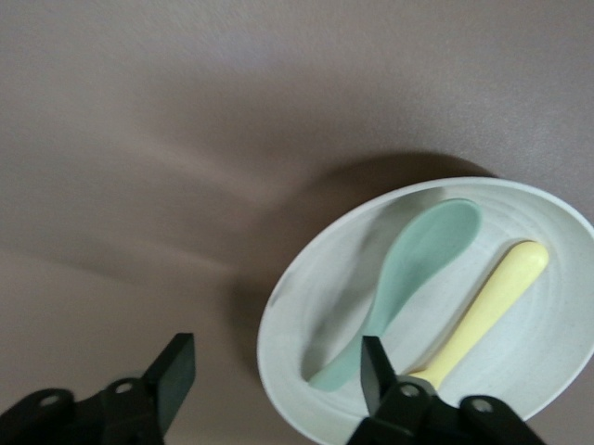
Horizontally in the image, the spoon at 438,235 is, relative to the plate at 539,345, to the left.
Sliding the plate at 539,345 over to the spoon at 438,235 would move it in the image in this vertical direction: up.
